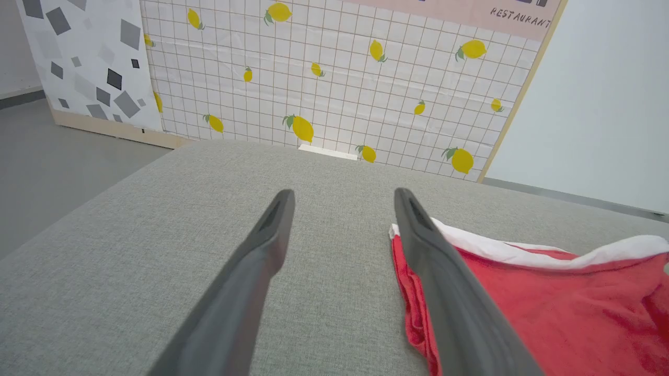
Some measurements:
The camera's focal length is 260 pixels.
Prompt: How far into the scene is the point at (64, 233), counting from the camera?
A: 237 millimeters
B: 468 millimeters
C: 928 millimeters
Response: A

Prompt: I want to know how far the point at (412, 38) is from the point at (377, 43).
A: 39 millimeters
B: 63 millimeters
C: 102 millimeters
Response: C

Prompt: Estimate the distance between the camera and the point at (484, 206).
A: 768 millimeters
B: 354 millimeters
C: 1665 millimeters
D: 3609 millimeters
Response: B

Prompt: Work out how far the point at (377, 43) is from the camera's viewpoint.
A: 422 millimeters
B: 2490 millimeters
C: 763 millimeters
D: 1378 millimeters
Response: C

